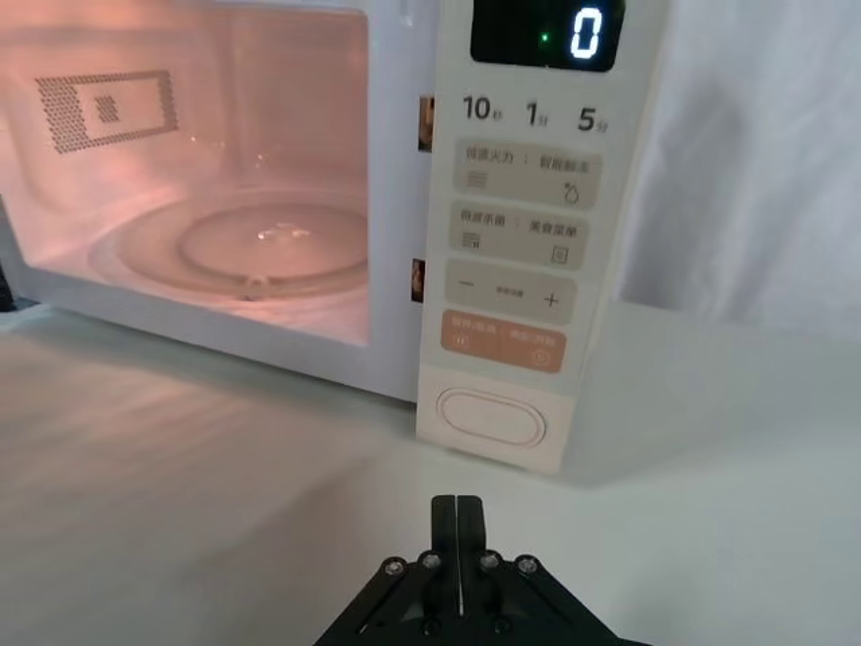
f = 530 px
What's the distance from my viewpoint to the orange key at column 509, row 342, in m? 0.250 m
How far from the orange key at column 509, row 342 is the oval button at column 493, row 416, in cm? 4.6 cm
